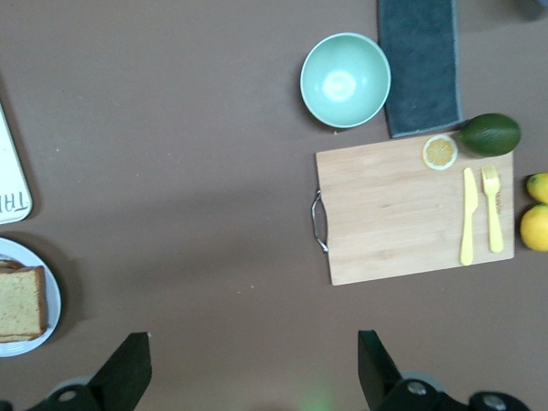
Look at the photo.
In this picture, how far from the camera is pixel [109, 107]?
~0.575 meters
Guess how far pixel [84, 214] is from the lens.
~0.609 meters
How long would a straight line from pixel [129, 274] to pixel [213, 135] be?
~0.288 meters
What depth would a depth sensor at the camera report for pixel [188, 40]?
~0.556 meters
